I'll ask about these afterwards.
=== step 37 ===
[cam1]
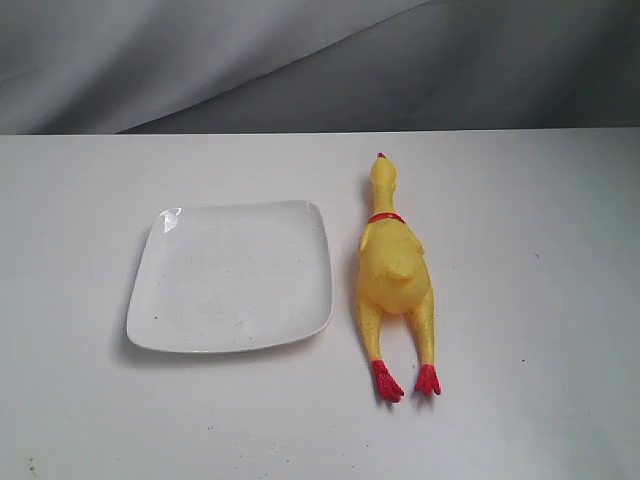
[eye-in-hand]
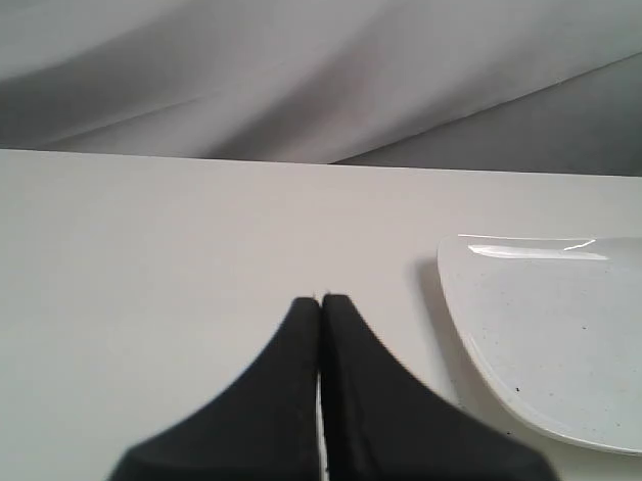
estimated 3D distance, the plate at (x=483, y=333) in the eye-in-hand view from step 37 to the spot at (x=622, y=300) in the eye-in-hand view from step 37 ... 5 inches
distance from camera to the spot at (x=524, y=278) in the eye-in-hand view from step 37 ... 18 inches
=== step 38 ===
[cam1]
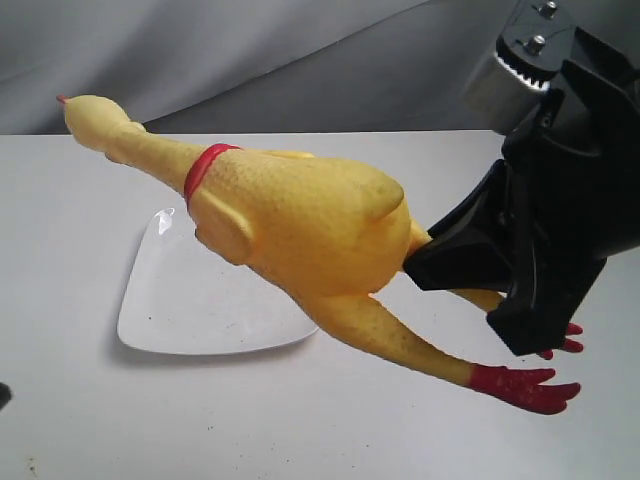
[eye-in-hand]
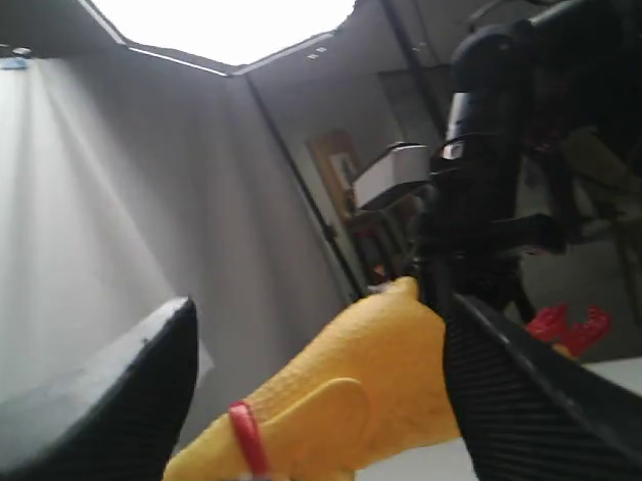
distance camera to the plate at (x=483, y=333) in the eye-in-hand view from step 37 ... 15 inches
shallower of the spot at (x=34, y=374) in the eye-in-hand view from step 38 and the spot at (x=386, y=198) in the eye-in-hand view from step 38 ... The spot at (x=386, y=198) in the eye-in-hand view from step 38
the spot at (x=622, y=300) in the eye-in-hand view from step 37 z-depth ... 17 inches
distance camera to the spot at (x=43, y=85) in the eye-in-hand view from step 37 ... 35 inches
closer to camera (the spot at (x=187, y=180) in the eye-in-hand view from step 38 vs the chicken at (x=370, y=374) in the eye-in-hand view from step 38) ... The chicken at (x=370, y=374) in the eye-in-hand view from step 38
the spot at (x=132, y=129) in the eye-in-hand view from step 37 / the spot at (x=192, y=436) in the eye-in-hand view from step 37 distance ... 38 inches
